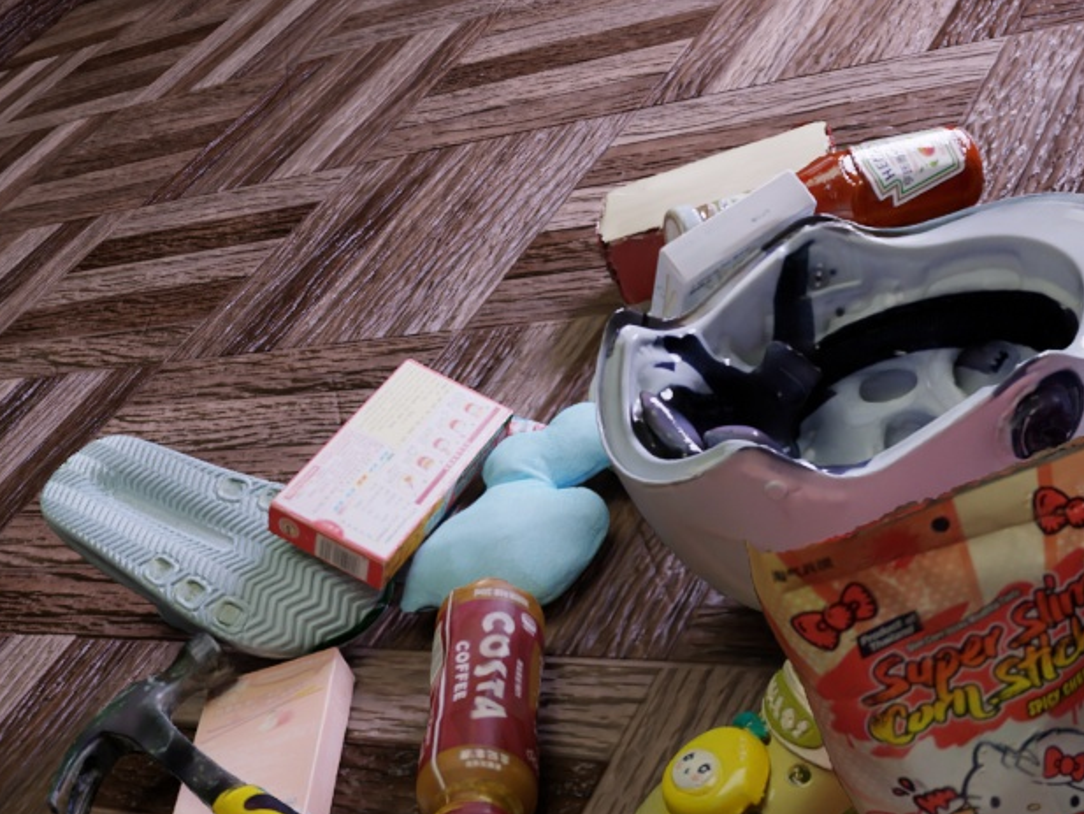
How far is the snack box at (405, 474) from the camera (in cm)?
94.4
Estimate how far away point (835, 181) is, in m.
0.97
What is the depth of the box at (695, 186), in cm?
110.0
